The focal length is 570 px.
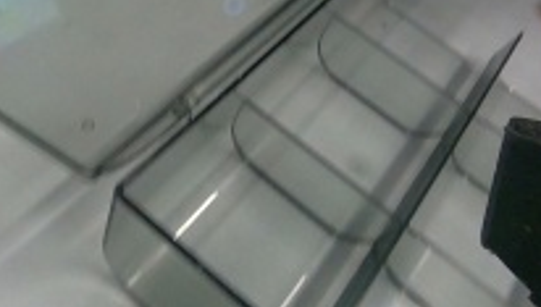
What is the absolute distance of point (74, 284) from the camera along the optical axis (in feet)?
0.504

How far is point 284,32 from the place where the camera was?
0.169 metres

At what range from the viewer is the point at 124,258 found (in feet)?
0.468

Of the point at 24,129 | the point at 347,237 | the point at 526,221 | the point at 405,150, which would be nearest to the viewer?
the point at 526,221

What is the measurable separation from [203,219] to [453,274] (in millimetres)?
83

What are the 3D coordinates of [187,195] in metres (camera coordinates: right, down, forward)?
(-0.026, 0.013, 0.179)

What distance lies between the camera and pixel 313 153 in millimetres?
206

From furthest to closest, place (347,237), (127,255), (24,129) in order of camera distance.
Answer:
(347,237)
(24,129)
(127,255)

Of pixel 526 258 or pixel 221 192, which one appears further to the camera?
pixel 221 192

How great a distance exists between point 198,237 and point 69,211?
0.130 feet

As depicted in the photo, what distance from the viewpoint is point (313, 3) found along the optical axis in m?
0.180

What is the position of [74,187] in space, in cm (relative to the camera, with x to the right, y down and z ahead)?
(-6.0, 1.1, 16.8)

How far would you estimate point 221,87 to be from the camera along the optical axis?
14.9 centimetres

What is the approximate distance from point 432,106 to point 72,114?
0.460 ft

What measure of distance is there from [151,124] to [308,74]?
9.8 cm

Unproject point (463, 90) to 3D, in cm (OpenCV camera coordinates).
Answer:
(7.7, -2.6, 25.0)

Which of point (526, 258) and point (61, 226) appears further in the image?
point (61, 226)

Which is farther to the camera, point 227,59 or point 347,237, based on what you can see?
point 347,237

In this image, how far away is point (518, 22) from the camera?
244 millimetres

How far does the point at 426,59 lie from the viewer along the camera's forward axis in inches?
10.04

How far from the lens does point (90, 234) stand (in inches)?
6.39

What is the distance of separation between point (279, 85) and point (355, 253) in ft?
0.220

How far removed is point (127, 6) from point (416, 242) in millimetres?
135
